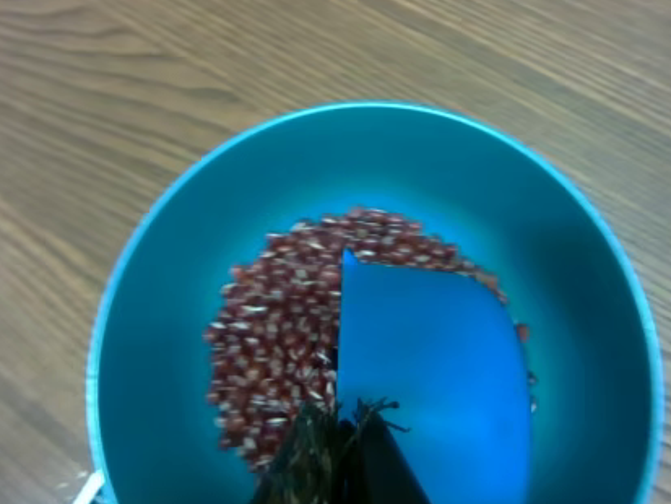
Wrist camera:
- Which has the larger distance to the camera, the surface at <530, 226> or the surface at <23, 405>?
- the surface at <23, 405>
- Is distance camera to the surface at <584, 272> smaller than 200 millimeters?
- yep
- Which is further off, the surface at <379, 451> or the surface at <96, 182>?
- the surface at <96, 182>
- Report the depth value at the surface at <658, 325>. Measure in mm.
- 240 millimeters
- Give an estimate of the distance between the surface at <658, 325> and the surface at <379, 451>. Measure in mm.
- 221 millimeters
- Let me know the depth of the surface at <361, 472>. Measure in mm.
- 69 millimeters
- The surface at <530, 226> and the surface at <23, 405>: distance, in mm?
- 260 millimeters
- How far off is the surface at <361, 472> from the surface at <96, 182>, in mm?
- 268 millimeters
